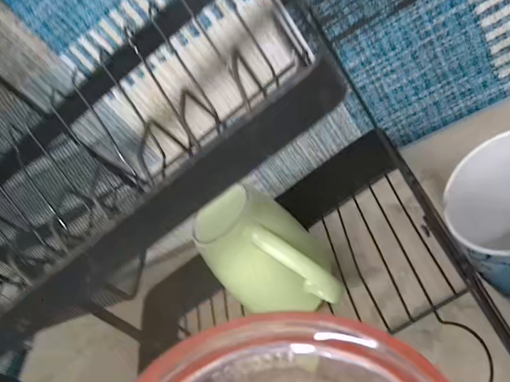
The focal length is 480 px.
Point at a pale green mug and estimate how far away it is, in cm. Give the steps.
Position in the image: (261, 252)
Opposite edges: (231, 292), (300, 225)
Apparent span = sqrt((300 - 231)^2 + (292 - 225)^2) = 96 px
Physical span: about 7.9 cm
Depth = focal length * physical span / apparent span = 480 * 7.9 / 96 = 39.5 cm
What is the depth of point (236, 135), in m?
0.177
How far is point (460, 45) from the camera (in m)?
0.445
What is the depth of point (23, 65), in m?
0.483
